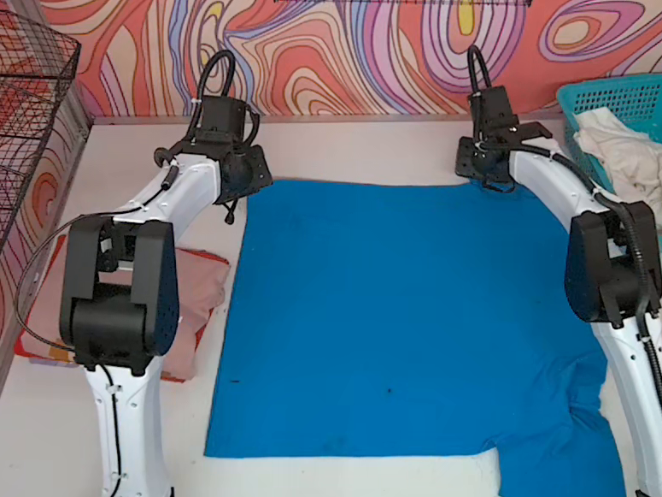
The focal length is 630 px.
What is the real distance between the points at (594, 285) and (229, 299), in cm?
55.1
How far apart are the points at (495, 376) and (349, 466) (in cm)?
23.8
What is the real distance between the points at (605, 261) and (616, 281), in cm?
2.8
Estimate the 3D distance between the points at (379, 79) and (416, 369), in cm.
57.2
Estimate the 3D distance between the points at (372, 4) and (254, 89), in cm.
28.9
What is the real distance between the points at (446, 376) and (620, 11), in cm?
71.3
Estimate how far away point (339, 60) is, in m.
1.187
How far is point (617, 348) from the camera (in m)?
0.701
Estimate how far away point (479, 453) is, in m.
0.835
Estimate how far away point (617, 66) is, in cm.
120.6
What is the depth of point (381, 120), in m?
1.292
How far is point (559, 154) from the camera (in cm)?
80.8
